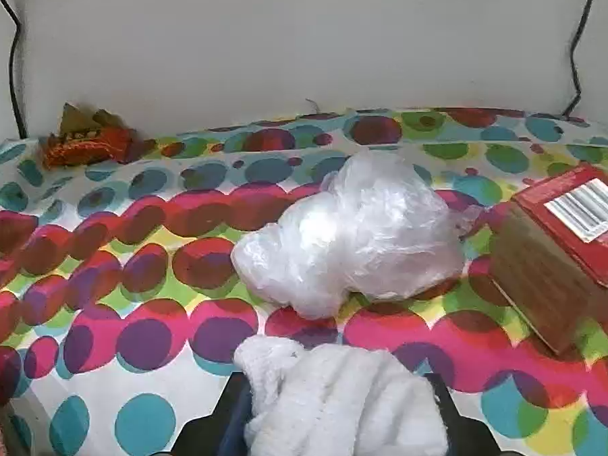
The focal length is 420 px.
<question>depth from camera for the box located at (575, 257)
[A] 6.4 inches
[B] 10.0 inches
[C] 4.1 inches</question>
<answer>C</answer>
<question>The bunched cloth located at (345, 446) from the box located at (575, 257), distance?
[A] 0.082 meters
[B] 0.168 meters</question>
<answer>A</answer>
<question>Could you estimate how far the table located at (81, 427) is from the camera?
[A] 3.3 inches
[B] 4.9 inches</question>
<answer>B</answer>
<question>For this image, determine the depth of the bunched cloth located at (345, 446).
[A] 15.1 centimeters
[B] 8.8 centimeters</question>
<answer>B</answer>
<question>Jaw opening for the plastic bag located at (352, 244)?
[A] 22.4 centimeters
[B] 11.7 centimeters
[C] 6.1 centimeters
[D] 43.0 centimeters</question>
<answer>C</answer>
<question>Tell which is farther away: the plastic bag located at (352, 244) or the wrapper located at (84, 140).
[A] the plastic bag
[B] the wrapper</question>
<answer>B</answer>
